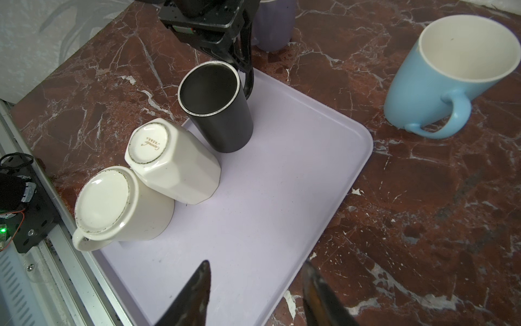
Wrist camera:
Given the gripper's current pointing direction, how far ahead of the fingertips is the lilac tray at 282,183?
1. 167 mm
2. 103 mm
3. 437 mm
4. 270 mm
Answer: 1. 167 mm
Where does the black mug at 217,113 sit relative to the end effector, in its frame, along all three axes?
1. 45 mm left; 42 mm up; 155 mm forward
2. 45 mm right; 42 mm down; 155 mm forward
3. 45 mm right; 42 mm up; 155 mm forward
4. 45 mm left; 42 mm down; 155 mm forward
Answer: 1. 45 mm left; 42 mm up; 155 mm forward
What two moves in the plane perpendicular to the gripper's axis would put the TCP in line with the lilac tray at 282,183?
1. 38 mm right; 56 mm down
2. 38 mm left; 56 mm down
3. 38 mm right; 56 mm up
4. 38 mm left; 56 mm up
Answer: 1. 38 mm right; 56 mm down
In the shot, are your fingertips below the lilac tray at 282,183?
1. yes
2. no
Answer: 1. yes
